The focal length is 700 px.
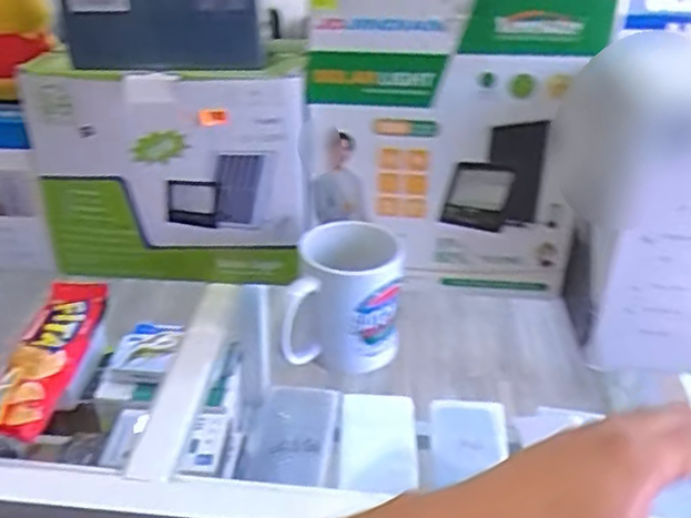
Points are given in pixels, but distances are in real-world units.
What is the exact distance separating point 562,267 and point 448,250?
102 mm

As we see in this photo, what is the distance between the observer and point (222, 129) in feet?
1.858

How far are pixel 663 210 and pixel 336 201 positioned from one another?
26.2 cm

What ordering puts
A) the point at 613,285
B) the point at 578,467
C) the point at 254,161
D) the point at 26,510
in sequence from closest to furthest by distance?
the point at 578,467, the point at 26,510, the point at 613,285, the point at 254,161

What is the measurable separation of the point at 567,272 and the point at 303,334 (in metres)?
0.247

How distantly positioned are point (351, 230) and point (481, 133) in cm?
13.3

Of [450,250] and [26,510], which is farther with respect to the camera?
[450,250]

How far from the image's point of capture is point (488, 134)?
573 millimetres

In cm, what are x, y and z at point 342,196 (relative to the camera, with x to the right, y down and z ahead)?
(-0.3, -5.5, 61.7)

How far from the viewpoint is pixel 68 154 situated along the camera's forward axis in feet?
1.917

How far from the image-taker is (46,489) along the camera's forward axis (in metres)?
0.457

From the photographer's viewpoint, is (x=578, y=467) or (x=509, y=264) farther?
(x=509, y=264)

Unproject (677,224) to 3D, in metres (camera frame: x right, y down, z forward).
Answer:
(0.232, -0.024, 0.497)

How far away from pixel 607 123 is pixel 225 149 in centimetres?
30.8

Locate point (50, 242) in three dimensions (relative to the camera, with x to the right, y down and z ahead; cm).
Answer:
(-27.7, -1.6, 64.6)

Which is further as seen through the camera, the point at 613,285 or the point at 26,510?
the point at 613,285

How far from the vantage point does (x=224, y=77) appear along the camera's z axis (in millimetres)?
554

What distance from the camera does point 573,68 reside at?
0.539 m

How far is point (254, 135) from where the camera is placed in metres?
0.573

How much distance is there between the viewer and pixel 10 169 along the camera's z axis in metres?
0.602

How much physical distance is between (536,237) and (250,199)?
254 mm

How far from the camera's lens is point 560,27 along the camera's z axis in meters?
0.524

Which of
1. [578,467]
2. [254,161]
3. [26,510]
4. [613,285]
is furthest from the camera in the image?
[254,161]
